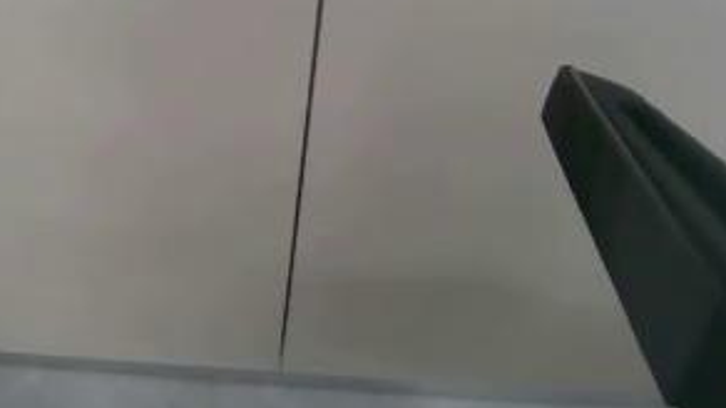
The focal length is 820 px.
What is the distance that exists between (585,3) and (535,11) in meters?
0.03

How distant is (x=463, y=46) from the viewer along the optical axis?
1.536 feet

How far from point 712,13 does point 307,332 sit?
1.246ft

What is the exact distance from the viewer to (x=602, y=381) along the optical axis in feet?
2.53

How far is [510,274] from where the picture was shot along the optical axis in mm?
639

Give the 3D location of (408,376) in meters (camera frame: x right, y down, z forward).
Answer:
(0.036, 0.150, 0.750)

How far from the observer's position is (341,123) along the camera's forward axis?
50.7 centimetres

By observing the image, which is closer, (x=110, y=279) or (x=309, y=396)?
(x=110, y=279)

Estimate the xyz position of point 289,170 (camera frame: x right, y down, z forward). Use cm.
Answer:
(-4.9, -2.2, 53.5)

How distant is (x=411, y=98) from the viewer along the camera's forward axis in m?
0.49

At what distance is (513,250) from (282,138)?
200mm

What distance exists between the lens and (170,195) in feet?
1.79

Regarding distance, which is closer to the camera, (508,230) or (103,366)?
(508,230)

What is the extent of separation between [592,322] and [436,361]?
5.12 inches

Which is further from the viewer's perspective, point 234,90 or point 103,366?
point 103,366

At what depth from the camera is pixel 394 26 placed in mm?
453

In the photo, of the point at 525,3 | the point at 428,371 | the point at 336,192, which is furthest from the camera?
the point at 428,371

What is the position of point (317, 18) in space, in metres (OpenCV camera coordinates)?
(-0.025, -0.102, 0.443)

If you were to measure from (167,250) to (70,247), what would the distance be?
0.07 metres

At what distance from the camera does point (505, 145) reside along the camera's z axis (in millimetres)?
532

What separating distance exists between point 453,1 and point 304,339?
35.0cm

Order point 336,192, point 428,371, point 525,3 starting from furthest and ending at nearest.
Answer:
point 428,371 > point 336,192 > point 525,3

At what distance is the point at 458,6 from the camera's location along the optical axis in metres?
0.45
